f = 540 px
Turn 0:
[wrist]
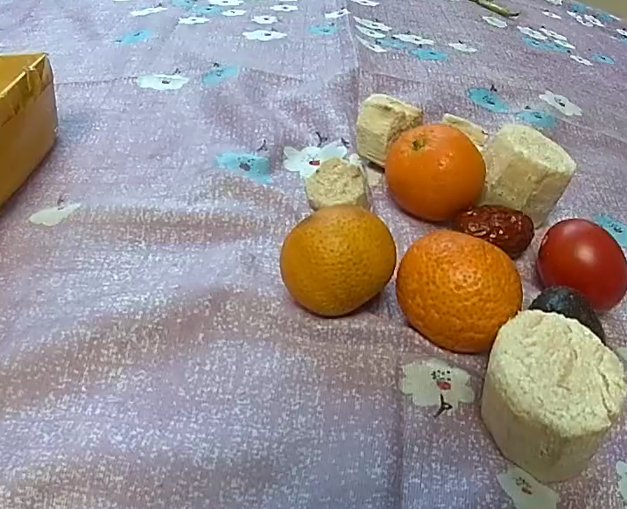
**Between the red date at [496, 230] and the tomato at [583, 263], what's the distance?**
Estimated: 1.2 inches.

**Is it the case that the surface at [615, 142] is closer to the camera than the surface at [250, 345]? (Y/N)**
N

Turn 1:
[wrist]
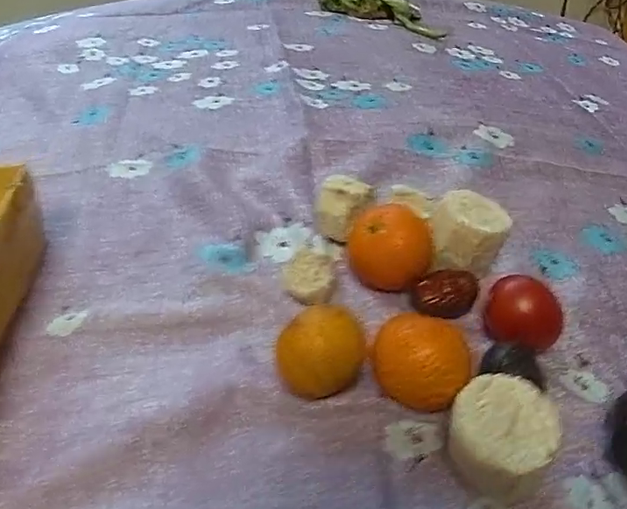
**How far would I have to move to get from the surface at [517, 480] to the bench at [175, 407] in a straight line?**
Roughly 4.5 inches in a straight line.

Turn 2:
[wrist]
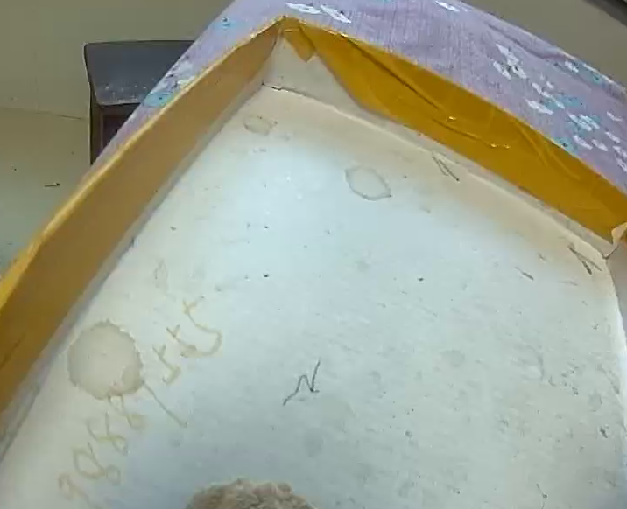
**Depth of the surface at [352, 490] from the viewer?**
The depth is 5.5 inches.

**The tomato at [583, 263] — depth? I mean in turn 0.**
Roughly 6.1 inches.

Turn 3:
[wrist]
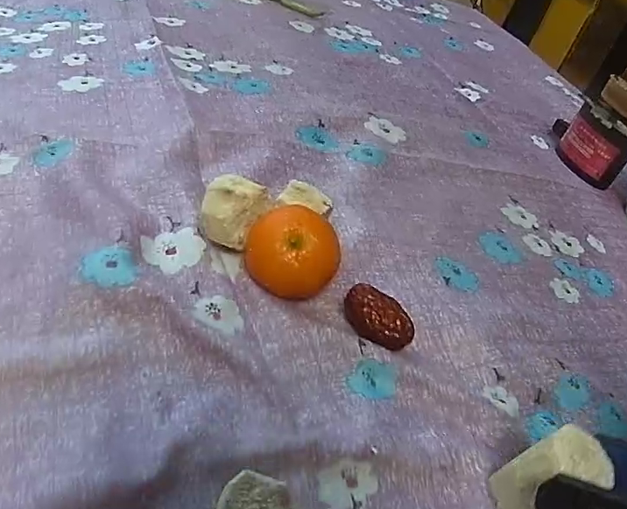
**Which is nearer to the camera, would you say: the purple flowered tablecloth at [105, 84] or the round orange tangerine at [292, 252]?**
The round orange tangerine sits closer.

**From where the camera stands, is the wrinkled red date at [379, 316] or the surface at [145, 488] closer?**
The closer one is the surface at [145, 488].

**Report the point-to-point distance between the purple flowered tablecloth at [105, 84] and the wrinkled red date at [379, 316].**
My estimate is 8.6 inches.

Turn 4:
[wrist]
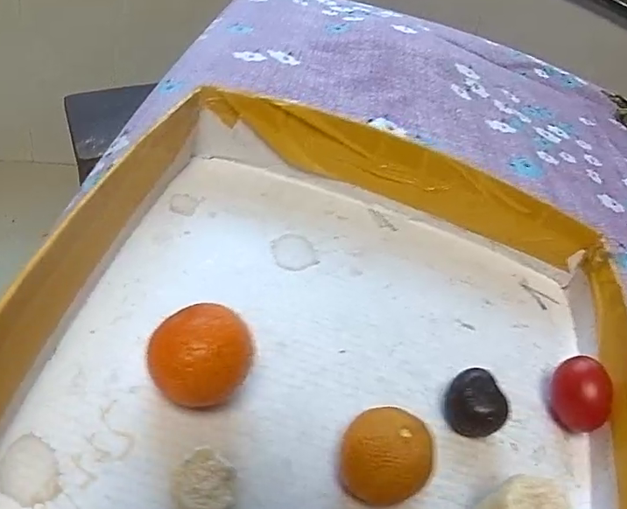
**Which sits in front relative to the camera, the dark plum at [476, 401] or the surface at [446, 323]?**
Looks like the dark plum at [476, 401].

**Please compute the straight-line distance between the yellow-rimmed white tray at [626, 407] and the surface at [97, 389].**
approx 8.3 inches

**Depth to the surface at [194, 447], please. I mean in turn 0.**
It's about 4.6 inches away.

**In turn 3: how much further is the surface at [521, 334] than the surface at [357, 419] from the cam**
Roughly 2.4 inches farther from the camera.

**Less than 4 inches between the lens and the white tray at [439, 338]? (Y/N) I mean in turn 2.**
N

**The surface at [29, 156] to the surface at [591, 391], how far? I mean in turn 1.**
They're about 13.3 inches apart.

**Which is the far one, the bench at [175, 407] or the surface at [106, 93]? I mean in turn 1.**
Looks like the surface at [106, 93].

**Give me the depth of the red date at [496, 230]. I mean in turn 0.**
Roughly 6.8 inches from the viewpoint.

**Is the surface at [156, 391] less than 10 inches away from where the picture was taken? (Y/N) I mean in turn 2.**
Y

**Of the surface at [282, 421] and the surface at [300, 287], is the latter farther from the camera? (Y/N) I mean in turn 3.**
Y

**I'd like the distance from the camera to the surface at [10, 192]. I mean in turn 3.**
8.4 inches.

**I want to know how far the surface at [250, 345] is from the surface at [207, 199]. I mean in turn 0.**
It's about 2.6 inches.

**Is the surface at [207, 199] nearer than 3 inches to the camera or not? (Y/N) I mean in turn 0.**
N

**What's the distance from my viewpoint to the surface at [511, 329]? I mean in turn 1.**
Depth: 7.6 inches.

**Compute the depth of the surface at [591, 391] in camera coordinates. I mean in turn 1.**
Looks like 7.5 inches.

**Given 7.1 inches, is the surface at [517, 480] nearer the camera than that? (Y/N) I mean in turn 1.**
Y

